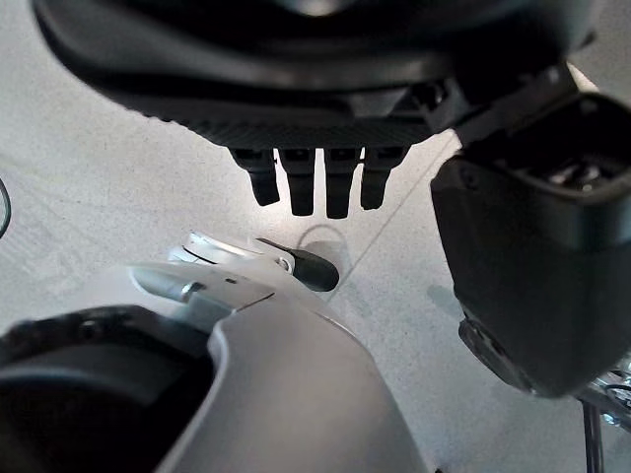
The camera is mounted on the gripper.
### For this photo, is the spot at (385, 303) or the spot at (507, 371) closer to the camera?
the spot at (507, 371)

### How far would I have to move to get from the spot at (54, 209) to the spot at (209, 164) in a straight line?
12.4 inches

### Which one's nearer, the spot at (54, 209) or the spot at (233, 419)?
the spot at (233, 419)

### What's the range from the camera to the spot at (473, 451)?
23.6 inches

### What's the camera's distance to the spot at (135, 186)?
23.4 inches

